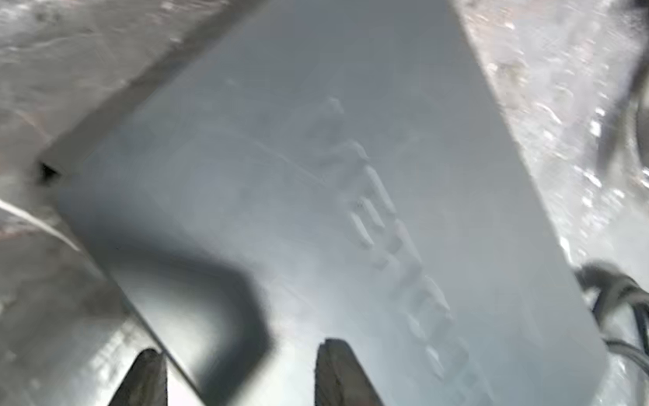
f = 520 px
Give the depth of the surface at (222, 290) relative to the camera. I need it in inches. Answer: 4.0
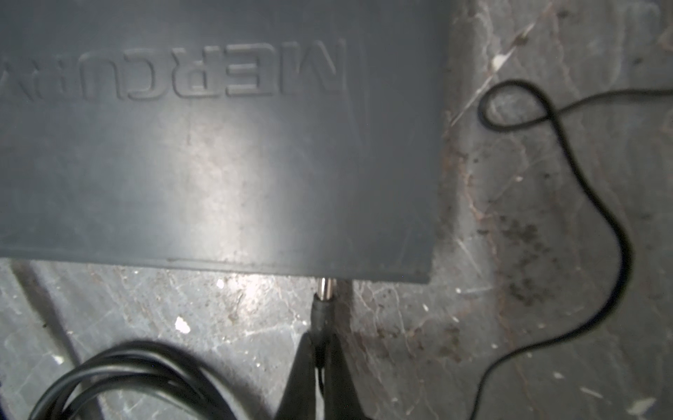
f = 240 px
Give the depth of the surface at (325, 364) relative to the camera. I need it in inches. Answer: 3.0
